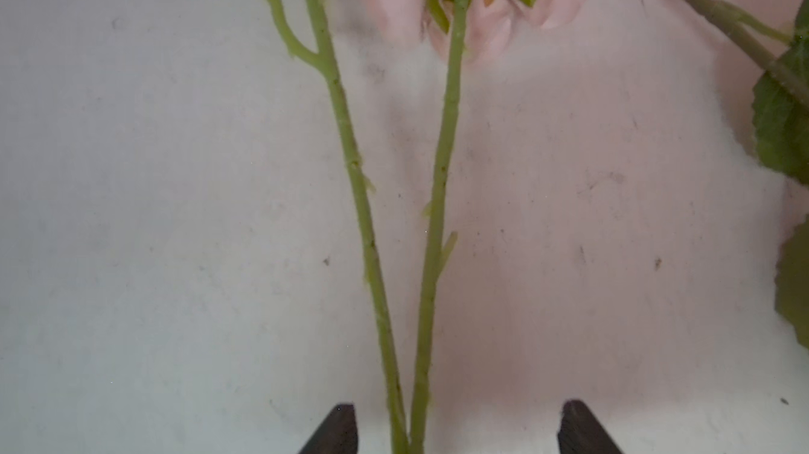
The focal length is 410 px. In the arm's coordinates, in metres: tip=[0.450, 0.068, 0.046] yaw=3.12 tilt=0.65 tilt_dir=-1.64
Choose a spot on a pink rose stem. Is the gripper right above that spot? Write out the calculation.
Pink rose stem: pixel (410, 428)
Spot straight below the gripper: (462, 388)
Gap right in the picture ~ -0.016 m
Gap up in the picture ~ -0.010 m
Picture right, in the arm's axes = (cos(yaw), sin(yaw)) = (cos(3.12), sin(3.12)) = (-1.000, 0.022)
Picture up, in the arm's axes = (-sin(yaw), cos(yaw)) = (-0.022, -1.000)
Move = gap right * picture right + gap up * picture up = -0.016 * (-1.000, 0.022) + (-0.010) * (-0.022, -1.000) = (0.016, 0.010) m
Target = tip + move = (0.450, 0.068) + (0.016, 0.010) = (0.466, 0.078) m
Distance to move = sqrt(0.016**2 + 0.010**2) = 0.019 m
Lined up (within 0.02 m)? 0.019 < 0.02, so yes
